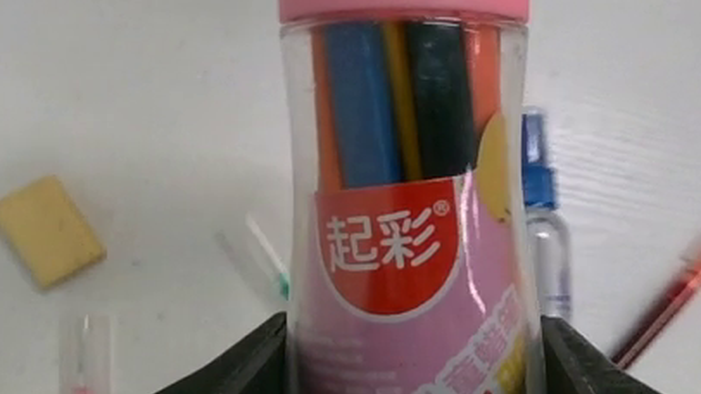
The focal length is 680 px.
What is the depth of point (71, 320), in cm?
23.5
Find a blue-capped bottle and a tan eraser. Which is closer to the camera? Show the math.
Blue-capped bottle: at (546, 232), depth ≈ 26.6 cm
Tan eraser: at (37, 218), depth ≈ 22.4 cm
Comparison: 22.4 < 26.6
Closer to the camera: tan eraser
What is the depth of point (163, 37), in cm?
25.0
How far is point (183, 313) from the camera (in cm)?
24.5
